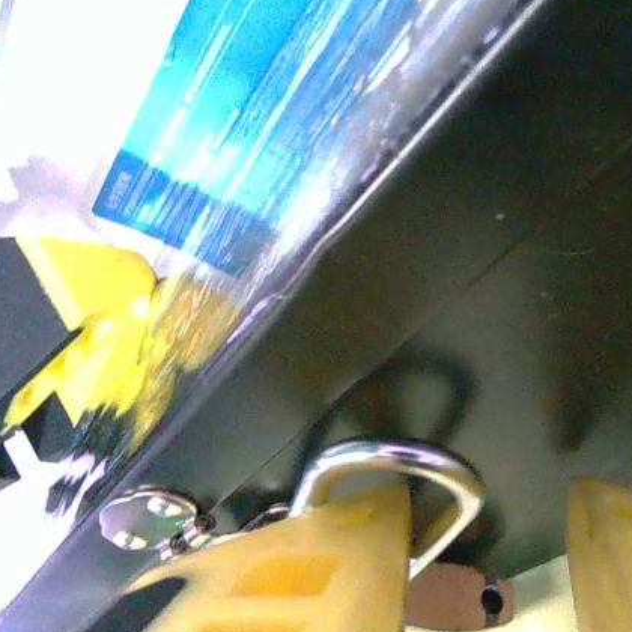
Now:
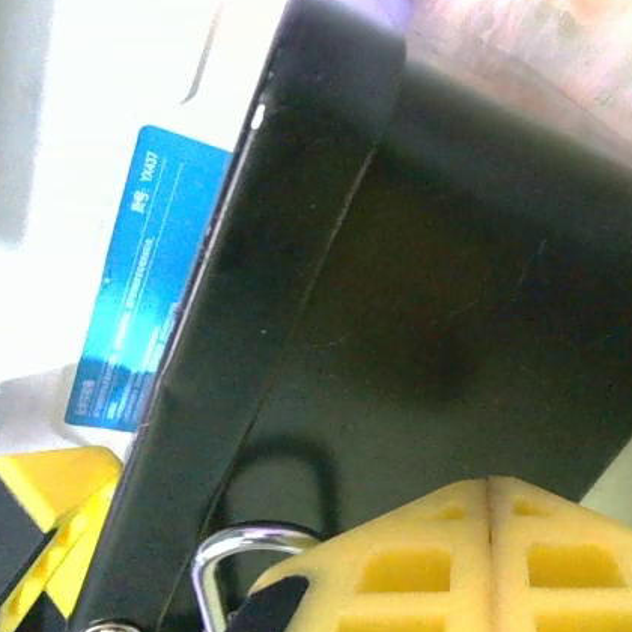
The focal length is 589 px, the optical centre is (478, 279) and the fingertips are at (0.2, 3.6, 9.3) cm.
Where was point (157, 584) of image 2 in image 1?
[234, 462]
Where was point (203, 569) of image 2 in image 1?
[321, 475]
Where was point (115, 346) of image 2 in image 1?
[161, 144]
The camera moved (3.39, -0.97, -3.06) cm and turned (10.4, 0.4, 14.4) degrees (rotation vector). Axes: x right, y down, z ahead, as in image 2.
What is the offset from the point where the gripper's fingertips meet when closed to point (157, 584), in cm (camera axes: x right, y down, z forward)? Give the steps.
Same point in image 1: (234, 462)
Lens distortion: small
Corrected for the turn = (234, 462) rotated by (-10.4, -0.4, -14.4) degrees = (280, 650)
Parallax in x = 280 - 157 = 123 px
Pixels from centre = 280 - 478 = -198 px
Depth = (focal length × move right - pixels from centre × move ahead) / parallax = (589 × 3.39 - (-198) × (-3.06)) / 123 = (1996.71 - 605.88) / 123 = 1390.83 / 123 = 11.3 cm
Right of the camera ≈ -6.3 cm
Down from the camera ≈ 6.0 cm
Offset = (right, down, depth) - fingertips = (-6.3, 6.0, 11.3) - (0.2, 3.6, 9.3) = (-6.5, 2.4, 2.0) cm
Between the fingers? no
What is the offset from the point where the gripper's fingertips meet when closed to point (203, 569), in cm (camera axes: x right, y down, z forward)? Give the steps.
Same point in image 1: (321, 475)
Lens distortion: small
Corrected for the turn = (321, 475) rotated by (-10.4, -0.4, -14.4) degrees = (375, 640)
Parallax in x = 375 - 203 = 172 px
Pixels from centre = 375 - 478 = -103 px
Depth = (focal length × move right - pixels from centre × move ahead) / parallax = (589 × 3.39 - (-103) × (-3.06)) / 172 = (1996.71 - 315.18) / 172 = 1681.53 / 172 = 9.8 cm
Right of the camera = (x - centre x) × depth / focal length = (203 - 478) × 9.8 / 589 = -4.6 cm
Down from the camera = (y - centre y) × depth / focal length = (569 - 279) × 9.8 / 589 = 4.8 cm
Offset = (right, down, depth) - fingertips = (-4.6, 4.8, 9.8) - (0.2, 3.6, 9.3) = (-4.8, 1.2, 0.5) cm
Between the fingers? maybe
